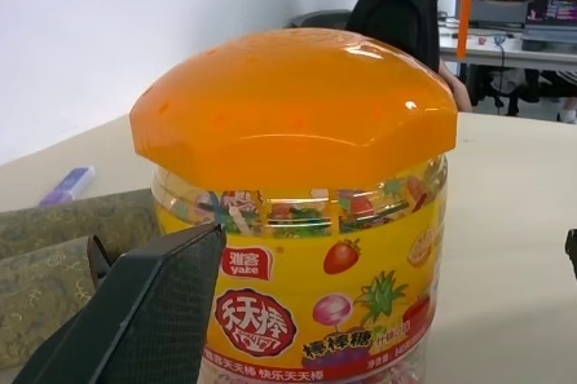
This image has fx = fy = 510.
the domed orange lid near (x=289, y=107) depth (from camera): 16.7 centimetres.
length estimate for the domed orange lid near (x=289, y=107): 12.4 centimetres.
